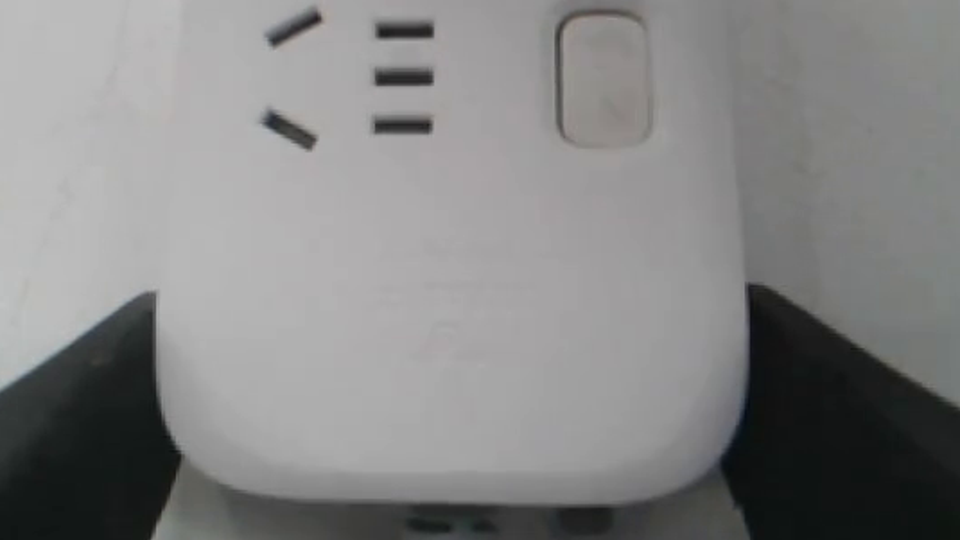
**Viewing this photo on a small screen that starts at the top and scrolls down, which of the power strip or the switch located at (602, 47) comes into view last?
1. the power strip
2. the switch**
1

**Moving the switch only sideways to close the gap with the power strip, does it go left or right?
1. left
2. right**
1

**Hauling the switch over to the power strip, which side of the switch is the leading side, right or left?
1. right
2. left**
2

